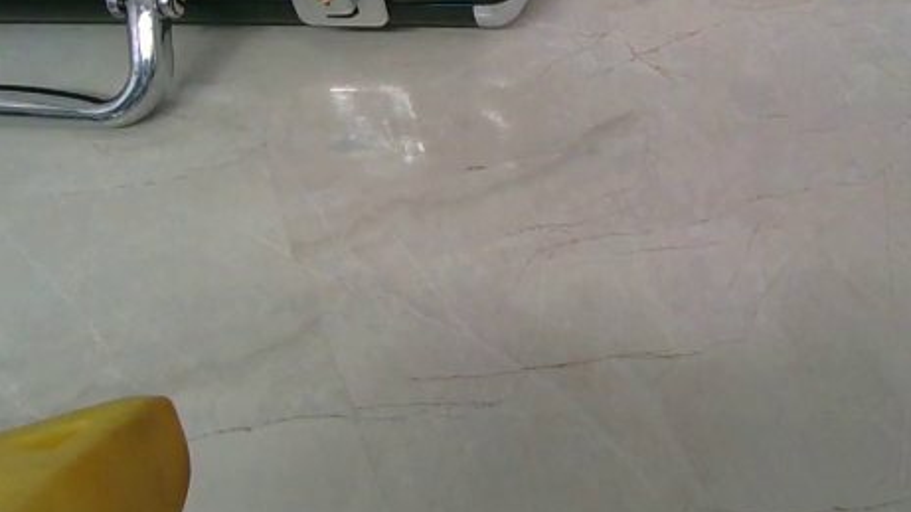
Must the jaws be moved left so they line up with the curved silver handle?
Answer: yes
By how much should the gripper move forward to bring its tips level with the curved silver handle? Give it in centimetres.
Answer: 12.9
